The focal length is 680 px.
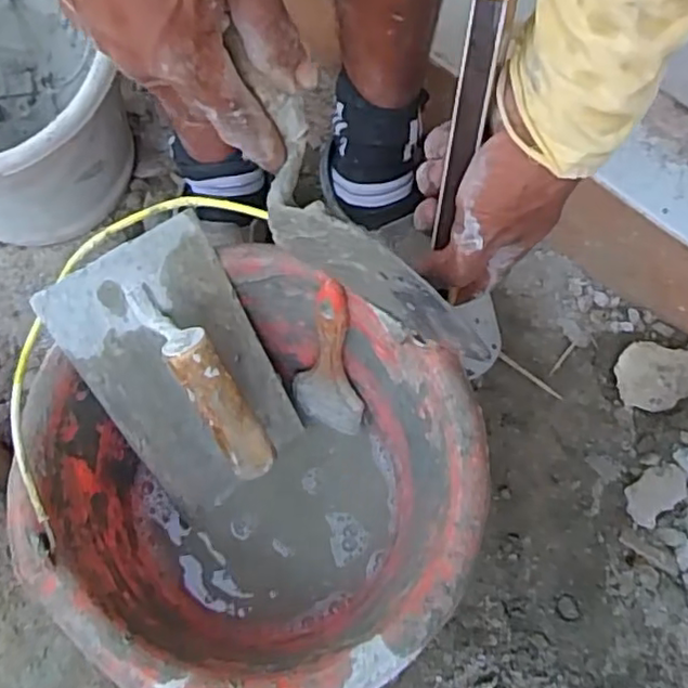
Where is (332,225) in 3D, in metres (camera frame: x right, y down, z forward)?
(-0.006, -0.057, 0.326)

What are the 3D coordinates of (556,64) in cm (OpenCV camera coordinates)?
(9.7, -12.8, 31.0)

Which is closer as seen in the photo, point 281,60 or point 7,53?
point 281,60

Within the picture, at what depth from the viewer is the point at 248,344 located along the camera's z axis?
1.685 ft

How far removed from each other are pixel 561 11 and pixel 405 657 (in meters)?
0.33

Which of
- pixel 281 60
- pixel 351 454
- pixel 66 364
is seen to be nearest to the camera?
pixel 281 60

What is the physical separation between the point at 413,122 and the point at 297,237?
0.857 feet

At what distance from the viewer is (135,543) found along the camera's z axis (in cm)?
50.8

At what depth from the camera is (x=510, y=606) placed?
56.0 centimetres

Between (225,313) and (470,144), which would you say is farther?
(225,313)

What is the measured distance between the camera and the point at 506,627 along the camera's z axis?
556 mm

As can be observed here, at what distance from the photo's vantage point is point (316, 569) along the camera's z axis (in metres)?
0.52

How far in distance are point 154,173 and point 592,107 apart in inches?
21.55

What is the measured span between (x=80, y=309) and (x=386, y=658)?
0.924 feet

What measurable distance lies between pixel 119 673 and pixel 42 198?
0.42 meters

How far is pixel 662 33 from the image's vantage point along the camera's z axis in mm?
284

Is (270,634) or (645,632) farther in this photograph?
(645,632)

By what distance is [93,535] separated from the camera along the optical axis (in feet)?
1.44

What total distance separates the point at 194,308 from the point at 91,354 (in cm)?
7.6

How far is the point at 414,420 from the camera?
0.48 metres

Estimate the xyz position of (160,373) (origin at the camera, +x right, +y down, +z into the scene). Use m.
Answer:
(-0.130, 0.021, 0.484)

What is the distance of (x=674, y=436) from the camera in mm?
603

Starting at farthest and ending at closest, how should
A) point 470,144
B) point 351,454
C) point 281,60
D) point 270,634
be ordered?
point 351,454, point 270,634, point 470,144, point 281,60
